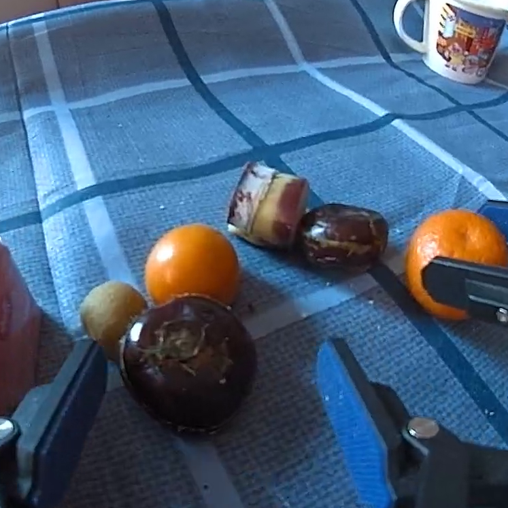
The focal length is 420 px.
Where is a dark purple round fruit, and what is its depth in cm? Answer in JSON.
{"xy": [188, 356], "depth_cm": 11.8}
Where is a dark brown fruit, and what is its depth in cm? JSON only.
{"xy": [343, 236], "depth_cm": 16.0}
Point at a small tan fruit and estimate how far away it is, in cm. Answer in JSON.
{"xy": [112, 304], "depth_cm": 13.9}
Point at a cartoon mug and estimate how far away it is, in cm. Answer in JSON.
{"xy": [467, 15], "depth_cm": 29.2}
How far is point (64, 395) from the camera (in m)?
0.085
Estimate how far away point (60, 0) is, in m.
1.922
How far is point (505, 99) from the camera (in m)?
0.323
